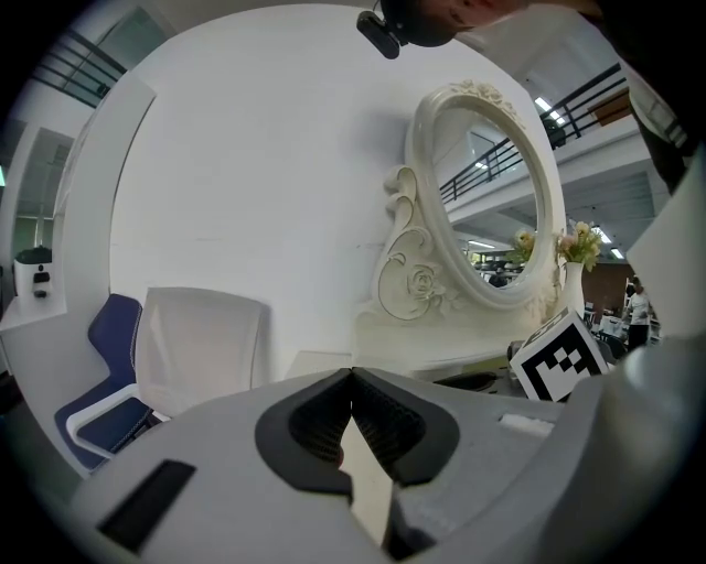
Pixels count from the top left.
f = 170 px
What's the z-distance of the spot at pixel 400,182 from the camera? Answer in a sentence.
Answer: It's roughly 29.1 cm from the lens.
What is the Euclidean distance between the spot at pixel 317,166 and the spot at pixel 385,278? Tell me briefly.
Answer: Around 28.9 cm, point to point.
What's the depth to the spot at pixel 361,241? Answer in a sentence.
Answer: That's 35.0 cm.
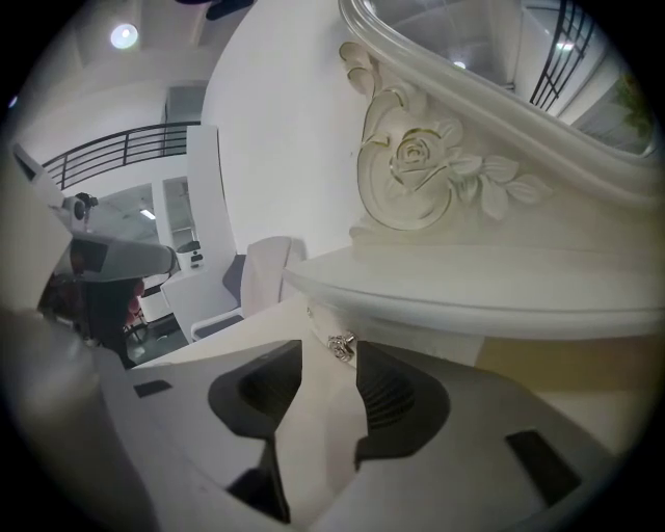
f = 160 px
What's the z-distance of the spot at pixel 304,213 from the camera? Answer in a sentence.
Answer: It's roughly 37.7 cm from the lens.
What is the Euclidean distance between the spot at pixel 304,213 and the spot at pixel 219,295? Tell me briefly.
Answer: Around 105.2 cm, point to point.
What's the depth to the spot at pixel 423,316? Answer in a sentence.
Answer: That's 6.2 cm.
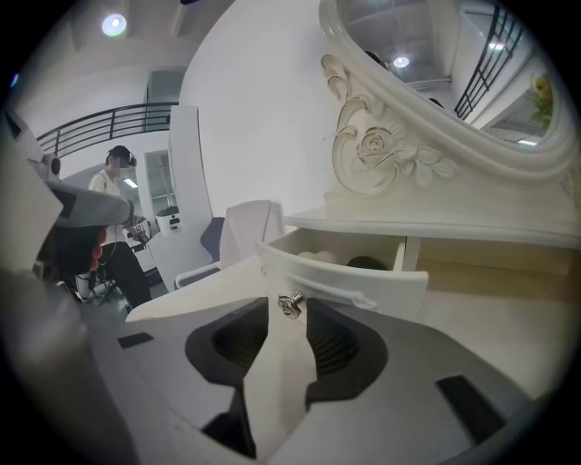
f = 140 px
What's the z-distance of the spot at pixel 173,281 from the camera? Answer in a sentence.
Answer: It's roughly 90.5 cm from the lens.
What is the Euclidean distance between the spot at pixel 199,146 and the spot at pixel 294,114? Tell me briefly.
Answer: Around 112.8 cm, point to point.
What's the depth to the spot at pixel 179,200? Answer in a sentence.
Answer: That's 93.7 cm.
